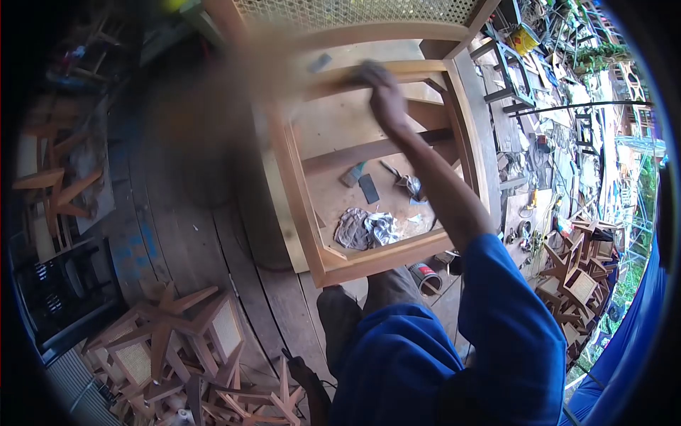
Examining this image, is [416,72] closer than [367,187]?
Yes

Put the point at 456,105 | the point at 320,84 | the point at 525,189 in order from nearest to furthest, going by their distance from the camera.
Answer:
the point at 320,84 < the point at 456,105 < the point at 525,189

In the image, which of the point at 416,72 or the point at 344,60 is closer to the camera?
the point at 416,72

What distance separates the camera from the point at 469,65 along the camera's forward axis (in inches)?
47.32

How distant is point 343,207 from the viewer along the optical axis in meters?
0.92

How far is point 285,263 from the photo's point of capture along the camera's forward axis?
1380mm

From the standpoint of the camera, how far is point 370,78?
0.37 meters

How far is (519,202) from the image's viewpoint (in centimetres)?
160.6

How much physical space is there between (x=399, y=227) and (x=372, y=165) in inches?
11.80

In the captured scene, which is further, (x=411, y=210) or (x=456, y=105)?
(x=411, y=210)

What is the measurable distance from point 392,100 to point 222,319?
5.062 feet

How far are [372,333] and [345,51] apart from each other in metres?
1.10

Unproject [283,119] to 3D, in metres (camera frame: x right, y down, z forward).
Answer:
(-0.123, -0.206, 0.414)

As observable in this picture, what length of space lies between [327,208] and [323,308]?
42.5 cm

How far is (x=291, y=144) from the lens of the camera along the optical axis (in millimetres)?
435

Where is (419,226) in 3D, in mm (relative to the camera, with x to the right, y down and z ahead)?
(357, 39, 957)

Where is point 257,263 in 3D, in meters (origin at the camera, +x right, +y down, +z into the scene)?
(-0.553, 0.304, 1.347)

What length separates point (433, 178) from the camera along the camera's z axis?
1.124 ft

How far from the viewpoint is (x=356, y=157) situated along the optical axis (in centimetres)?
52.7

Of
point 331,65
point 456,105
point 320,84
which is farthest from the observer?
point 331,65

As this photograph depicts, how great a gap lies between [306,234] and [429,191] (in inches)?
10.44

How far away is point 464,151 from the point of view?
457 millimetres

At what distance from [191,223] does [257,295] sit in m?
0.71
